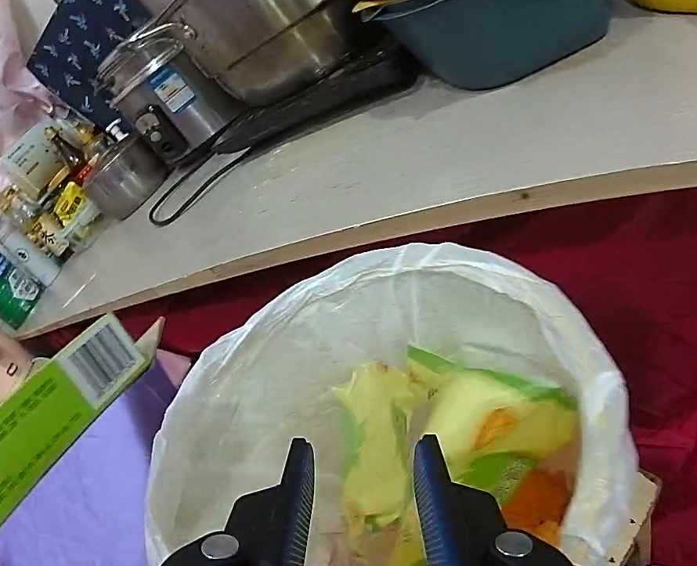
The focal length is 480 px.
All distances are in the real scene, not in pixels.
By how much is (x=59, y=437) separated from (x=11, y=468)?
0.02m

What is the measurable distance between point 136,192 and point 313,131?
19.24 inches

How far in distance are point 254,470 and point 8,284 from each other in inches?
38.33

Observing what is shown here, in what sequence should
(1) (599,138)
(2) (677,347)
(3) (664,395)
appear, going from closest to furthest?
(1) (599,138) → (2) (677,347) → (3) (664,395)

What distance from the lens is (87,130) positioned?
1.06 metres

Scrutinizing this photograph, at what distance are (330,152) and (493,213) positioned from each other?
22.7 cm

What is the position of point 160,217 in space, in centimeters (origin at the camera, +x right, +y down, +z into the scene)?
(-27.9, -10.3, 68.6)

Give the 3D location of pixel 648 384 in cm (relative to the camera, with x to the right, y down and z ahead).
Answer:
(34.1, 10.8, 46.8)

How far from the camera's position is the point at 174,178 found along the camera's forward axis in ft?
2.76

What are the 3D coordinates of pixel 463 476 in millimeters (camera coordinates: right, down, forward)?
(50, 83, 194)

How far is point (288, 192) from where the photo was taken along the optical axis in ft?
1.44

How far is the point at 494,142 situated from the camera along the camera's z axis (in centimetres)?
30.4

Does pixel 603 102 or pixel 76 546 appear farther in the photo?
pixel 76 546

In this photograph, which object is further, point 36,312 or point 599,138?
point 36,312

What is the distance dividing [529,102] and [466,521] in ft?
1.04

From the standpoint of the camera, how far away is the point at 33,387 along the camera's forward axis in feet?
0.45

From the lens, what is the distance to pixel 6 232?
3.123 feet

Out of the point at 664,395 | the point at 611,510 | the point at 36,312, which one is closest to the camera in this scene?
the point at 611,510

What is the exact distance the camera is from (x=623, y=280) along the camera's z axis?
0.39 m

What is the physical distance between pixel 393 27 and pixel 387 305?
24.3 centimetres

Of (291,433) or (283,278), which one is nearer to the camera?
(291,433)

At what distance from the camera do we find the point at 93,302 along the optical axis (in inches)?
24.43

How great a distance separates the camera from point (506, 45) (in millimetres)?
329
